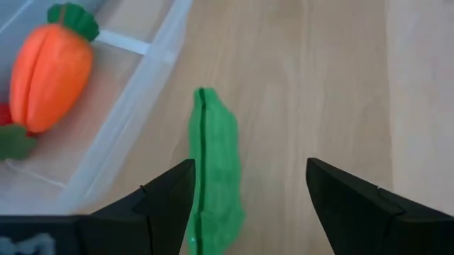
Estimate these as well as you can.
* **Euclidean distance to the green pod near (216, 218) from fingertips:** 1.2 inches
